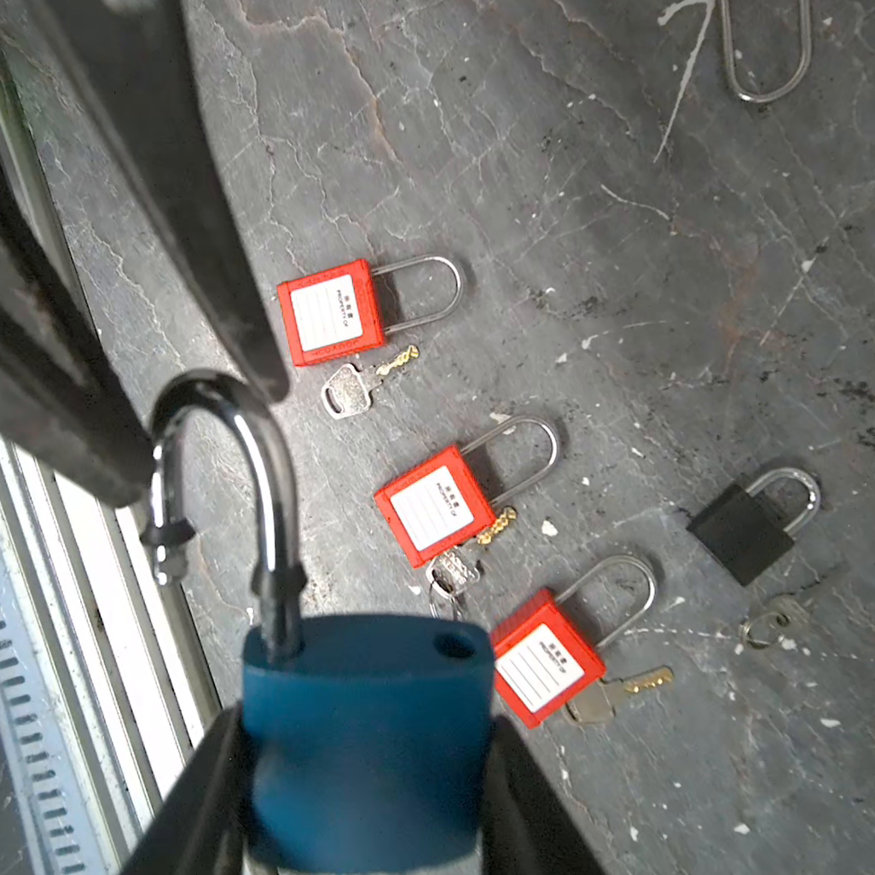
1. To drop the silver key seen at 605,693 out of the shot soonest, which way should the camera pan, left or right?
left
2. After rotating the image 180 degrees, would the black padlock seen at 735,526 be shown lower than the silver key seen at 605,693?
yes
